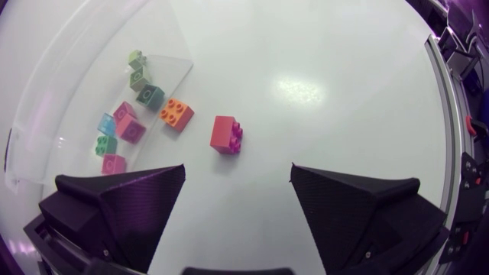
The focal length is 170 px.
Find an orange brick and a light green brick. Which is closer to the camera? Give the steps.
Orange brick: at (177, 113), depth ≈ 20.0 cm
Light green brick: at (140, 79), depth ≈ 17.5 cm
Comparison: 17.5 < 20.0
Closer to the camera: light green brick
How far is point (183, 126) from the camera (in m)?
0.210
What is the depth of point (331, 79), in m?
0.196
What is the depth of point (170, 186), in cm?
8.4
